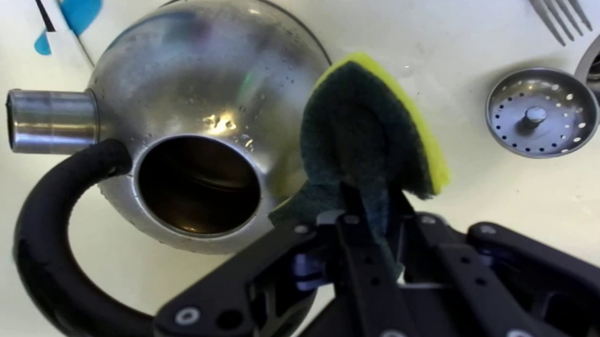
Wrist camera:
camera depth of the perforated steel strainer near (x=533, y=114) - 29.1 centimetres
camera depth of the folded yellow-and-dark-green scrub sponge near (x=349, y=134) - 14.5 centimetres
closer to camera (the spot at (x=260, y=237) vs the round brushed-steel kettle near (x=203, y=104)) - The spot at (x=260, y=237)
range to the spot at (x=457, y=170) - 35.4 centimetres
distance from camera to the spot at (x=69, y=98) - 19.2 centimetres
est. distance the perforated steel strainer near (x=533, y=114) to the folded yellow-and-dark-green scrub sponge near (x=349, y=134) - 22.7 centimetres
